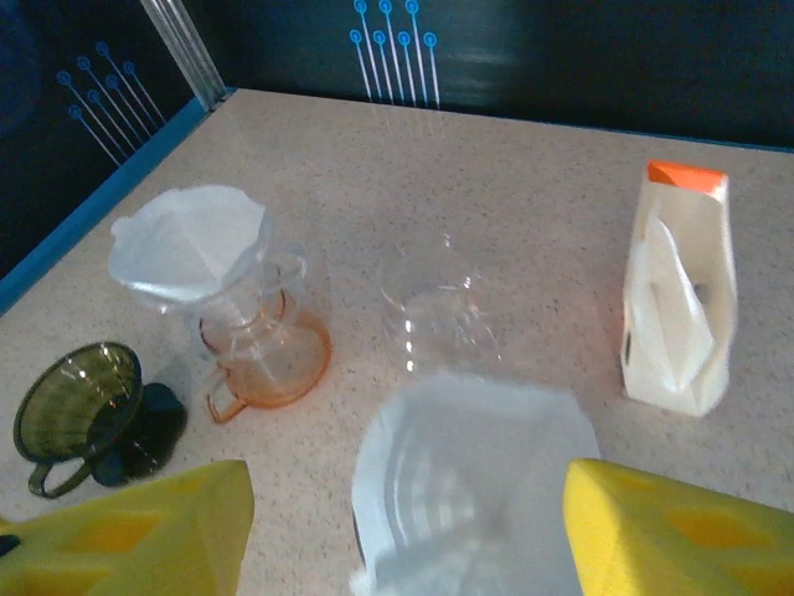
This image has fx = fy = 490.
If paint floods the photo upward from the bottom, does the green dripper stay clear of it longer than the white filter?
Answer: no
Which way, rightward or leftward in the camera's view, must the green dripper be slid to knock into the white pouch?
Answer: rightward
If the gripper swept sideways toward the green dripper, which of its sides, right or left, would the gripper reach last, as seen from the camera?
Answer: left
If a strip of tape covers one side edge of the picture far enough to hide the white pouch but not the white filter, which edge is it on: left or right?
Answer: right
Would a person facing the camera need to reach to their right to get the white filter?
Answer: yes
